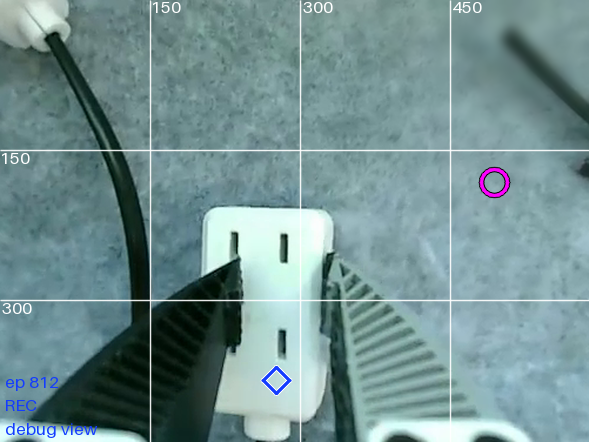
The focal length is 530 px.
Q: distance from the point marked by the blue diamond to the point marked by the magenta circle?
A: 2.8in.
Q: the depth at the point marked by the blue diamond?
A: 4.7in.
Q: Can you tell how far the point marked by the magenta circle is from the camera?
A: 5.3in.
